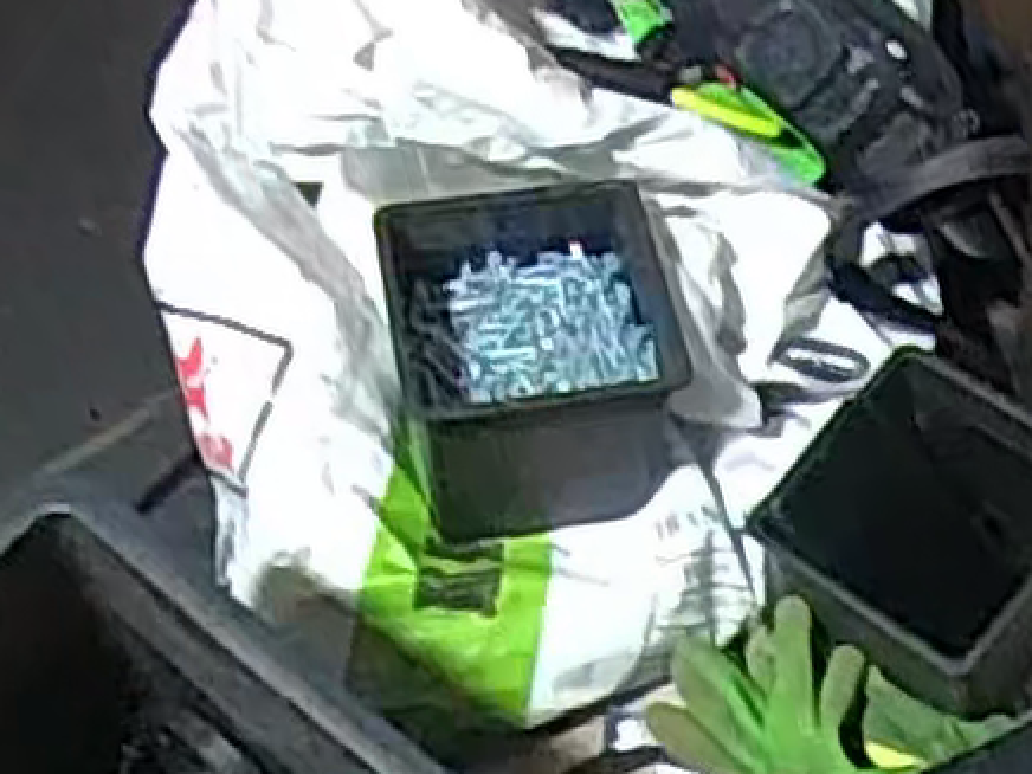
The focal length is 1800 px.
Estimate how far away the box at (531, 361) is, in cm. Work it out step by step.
Edge pixels: (514, 190), (571, 526)
True span ≈ 16.7 cm
Span in the image = √((571 − 514)² + (526 − 190)²) = 341 px
Depth = focal length × true span / span in the image = 1800 × 16.7 / 341 = 88.2 cm
